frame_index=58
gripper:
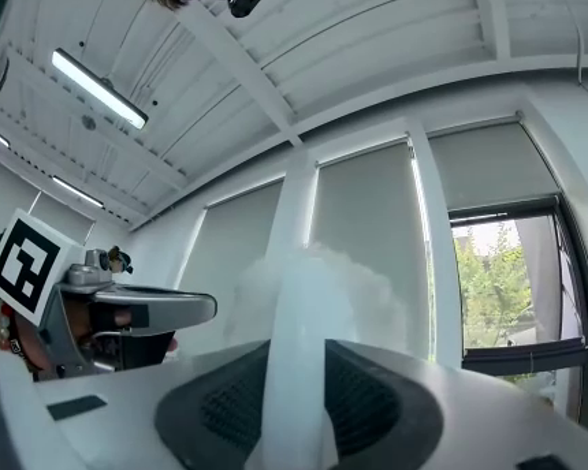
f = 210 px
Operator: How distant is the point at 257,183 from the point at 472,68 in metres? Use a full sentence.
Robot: The distance separating the point at 472,68 and the point at 257,183 is roughly 1.96 m.
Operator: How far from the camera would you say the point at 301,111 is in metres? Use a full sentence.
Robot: Looking through the camera, the point at 301,111 is about 1.55 m away.
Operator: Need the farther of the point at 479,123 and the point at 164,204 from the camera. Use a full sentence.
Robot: Between the point at 479,123 and the point at 164,204, the one lying at greater depth is the point at 164,204.
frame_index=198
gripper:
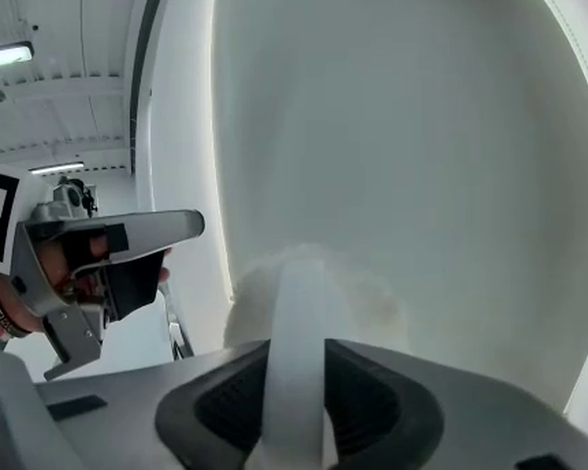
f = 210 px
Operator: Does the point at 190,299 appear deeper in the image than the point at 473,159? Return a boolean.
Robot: true
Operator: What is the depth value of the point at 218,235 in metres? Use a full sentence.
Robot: Seen from the camera, the point at 218,235 lies at a depth of 0.63 m.
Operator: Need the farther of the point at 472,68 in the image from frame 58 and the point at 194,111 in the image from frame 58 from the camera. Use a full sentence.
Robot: Of the point at 472,68 in the image from frame 58 and the point at 194,111 in the image from frame 58, the more distant from the viewpoint is the point at 194,111 in the image from frame 58.
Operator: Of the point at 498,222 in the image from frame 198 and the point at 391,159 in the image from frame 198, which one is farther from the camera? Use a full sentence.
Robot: Out of the point at 391,159 in the image from frame 198 and the point at 498,222 in the image from frame 198, the one further from the camera is the point at 391,159 in the image from frame 198.
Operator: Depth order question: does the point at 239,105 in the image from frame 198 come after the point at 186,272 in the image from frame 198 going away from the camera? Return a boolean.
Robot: false
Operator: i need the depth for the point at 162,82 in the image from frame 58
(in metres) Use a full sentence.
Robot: From where the picture was taken, the point at 162,82 in the image from frame 58 is about 1.40 m away.
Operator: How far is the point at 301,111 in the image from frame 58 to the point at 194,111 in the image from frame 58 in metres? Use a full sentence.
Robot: Going straight from the point at 301,111 in the image from frame 58 to the point at 194,111 in the image from frame 58 covers 1.01 m.
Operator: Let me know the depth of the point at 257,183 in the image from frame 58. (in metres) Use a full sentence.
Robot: The point at 257,183 in the image from frame 58 is at a depth of 2.02 m.
